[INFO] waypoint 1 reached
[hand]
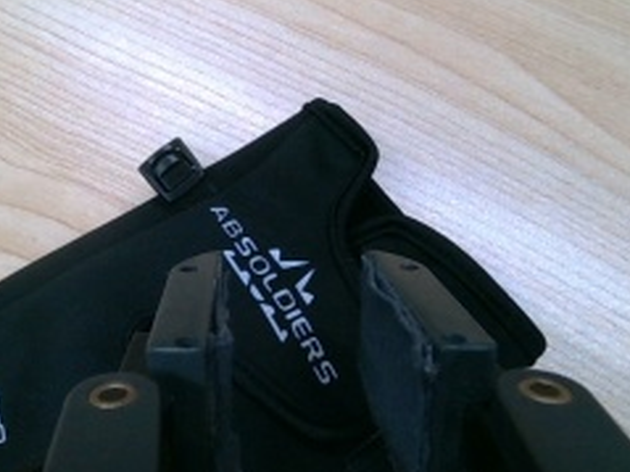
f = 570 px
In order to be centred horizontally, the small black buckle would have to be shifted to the right.
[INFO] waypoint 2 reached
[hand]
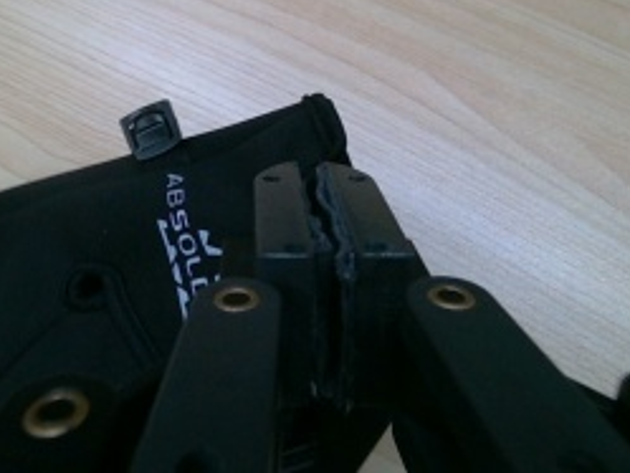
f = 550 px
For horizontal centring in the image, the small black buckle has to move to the right.
